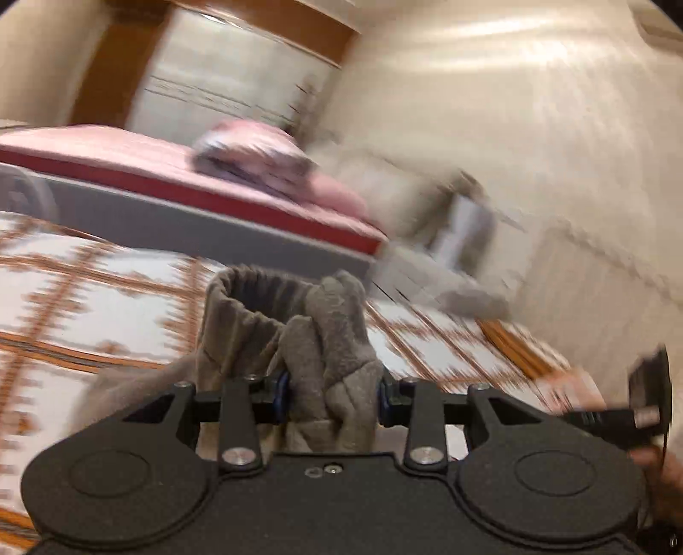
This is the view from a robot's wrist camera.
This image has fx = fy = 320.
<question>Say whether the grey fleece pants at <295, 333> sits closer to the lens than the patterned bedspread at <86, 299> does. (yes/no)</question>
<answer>yes</answer>
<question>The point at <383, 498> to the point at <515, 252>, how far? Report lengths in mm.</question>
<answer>approximately 1505 millimetres</answer>
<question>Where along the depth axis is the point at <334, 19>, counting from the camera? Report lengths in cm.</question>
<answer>approximately 301.3 centimetres</answer>
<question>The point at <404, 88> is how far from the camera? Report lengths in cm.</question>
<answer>approximately 224.4 centimetres</answer>
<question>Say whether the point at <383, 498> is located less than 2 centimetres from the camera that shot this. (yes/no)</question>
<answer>no</answer>
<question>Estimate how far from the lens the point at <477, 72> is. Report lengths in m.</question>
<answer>approximately 1.582 metres</answer>
